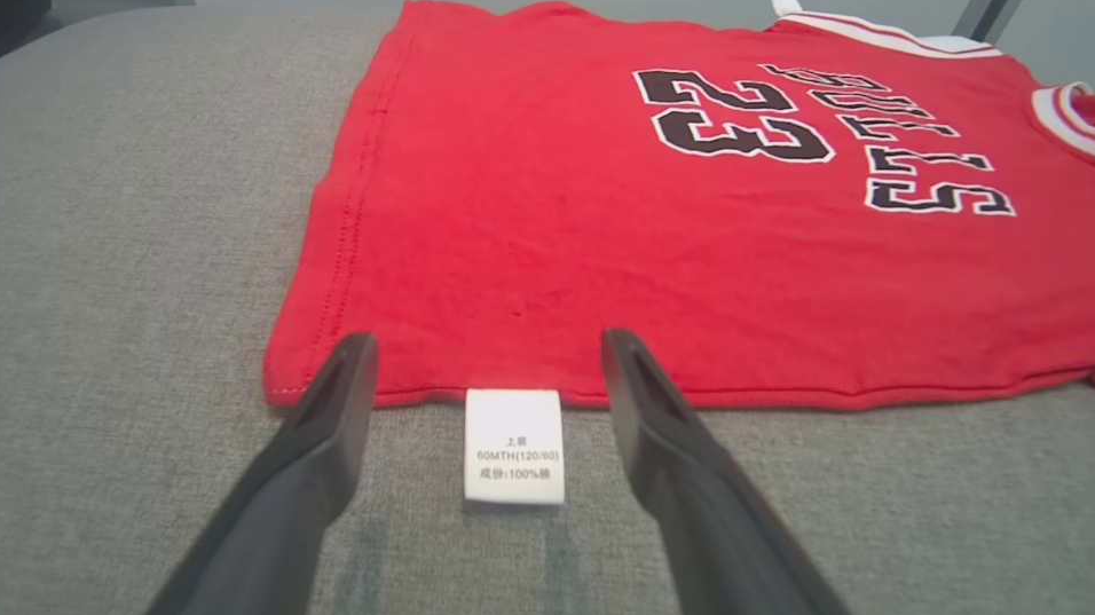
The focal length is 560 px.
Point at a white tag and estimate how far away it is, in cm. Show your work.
Pixel: (512, 417)
Endpoints: (514, 389), (514, 503)
Span in the image = 503 - 389 = 114 px
True span ≈ 3.0 cm
Depth = focal length × true span / span in the image = 560 × 3.0 / 114 = 14.7 cm
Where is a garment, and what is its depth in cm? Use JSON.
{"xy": [879, 226], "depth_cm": 21.7}
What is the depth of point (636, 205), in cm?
21.9
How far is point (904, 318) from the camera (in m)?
0.18
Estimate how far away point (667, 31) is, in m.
0.37
